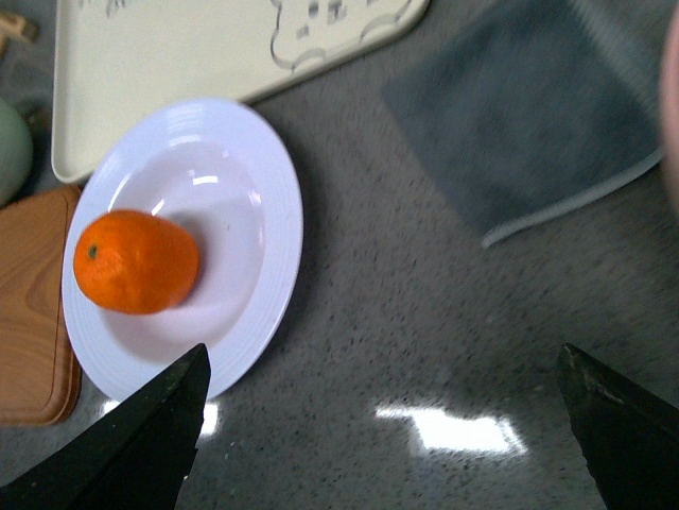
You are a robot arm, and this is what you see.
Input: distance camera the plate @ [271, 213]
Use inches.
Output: about 10.7 inches
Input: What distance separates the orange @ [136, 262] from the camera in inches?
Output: about 10.3 inches
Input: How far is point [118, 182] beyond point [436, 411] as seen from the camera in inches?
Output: about 4.6 inches
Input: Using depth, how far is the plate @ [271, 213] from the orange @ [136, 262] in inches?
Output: about 3.5 inches
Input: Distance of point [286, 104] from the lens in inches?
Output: about 12.5 inches
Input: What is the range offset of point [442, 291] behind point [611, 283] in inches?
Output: about 1.4 inches
